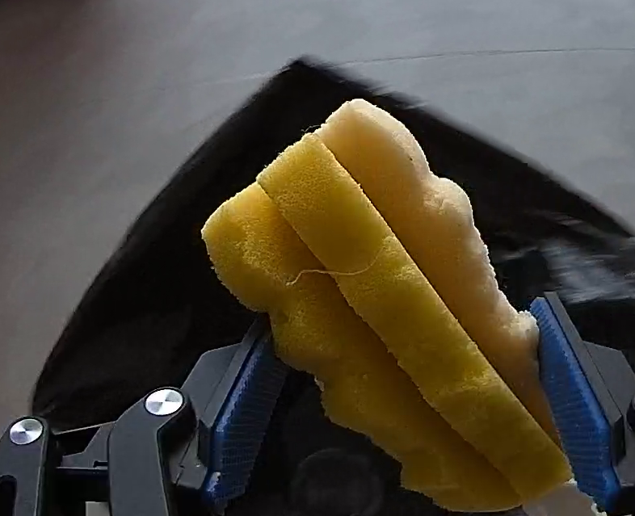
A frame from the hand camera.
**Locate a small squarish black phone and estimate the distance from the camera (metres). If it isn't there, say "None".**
None

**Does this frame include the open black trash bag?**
yes

